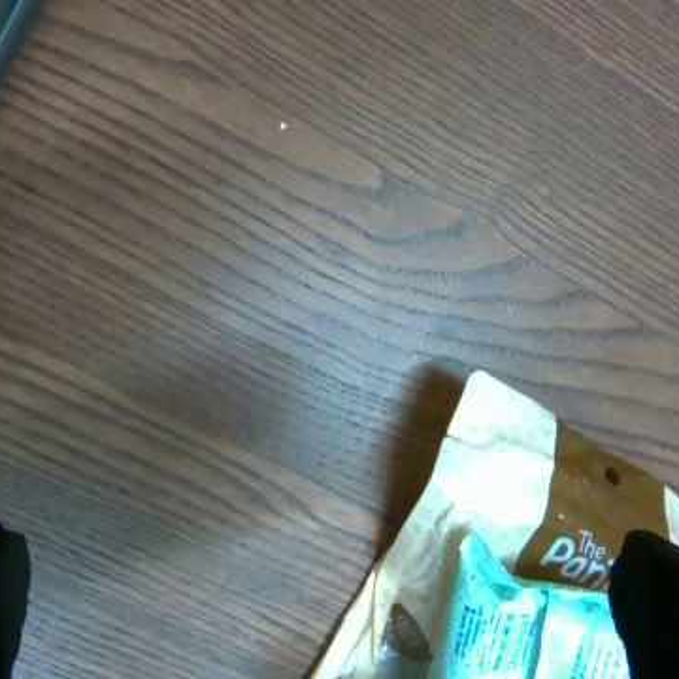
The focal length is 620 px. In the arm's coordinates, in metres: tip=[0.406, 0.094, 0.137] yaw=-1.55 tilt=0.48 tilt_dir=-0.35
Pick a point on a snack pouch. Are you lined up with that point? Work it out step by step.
Snack pouch: pixel (527, 489)
Where the gripper would land: (239, 424)
Error right in the image ≈ 0.100 m
Error up in the image ≈ -0.020 m
Image right, in the arm's axes = (cos(yaw), sin(yaw)) = (cos(-1.55), sin(-1.55)) = (0.021, -1.000)
Image up, in the arm's axes = (-sin(yaw), cos(yaw)) = (1.000, 0.021)
Move = error right × image right + error up × image up = 0.100 × (0.021, -1.000) + (-0.020) × (1.000, 0.021) = (-0.018, -0.100) m
Goal = tip + move = (0.406, 0.094) + (-0.018, -0.100) = (0.388, -0.006) m
Distance to move = √((-0.018)² + (-0.100)²) = 0.102 m
Lined up (within 0.02 m)? 0.102 ≥ 0.02, so no
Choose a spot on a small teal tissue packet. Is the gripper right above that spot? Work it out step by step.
Small teal tissue packet: pixel (527, 632)
Where the gripper would land: (239, 424)
Error right in the image ≈ 0.089 m
Error up in the image ≈ -0.061 m
Image right, in the arm's axes = (cos(yaw), sin(yaw)) = (cos(-1.55), sin(-1.55)) = (0.021, -1.000)
Image up, in the arm's axes = (-sin(yaw), cos(yaw)) = (1.000, 0.021)
Move = error right × image right + error up × image up = 0.089 × (0.021, -1.000) + (-0.061) × (1.000, 0.021) = (-0.059, -0.090) m
Goal = tip + move = (0.406, 0.094) + (-0.059, -0.090) = (0.347, 0.004) m
Distance to move = √((-0.059)² + (-0.090)²) = 0.108 m
Lined up (within 0.02 m)? 0.108 ≥ 0.02, so no
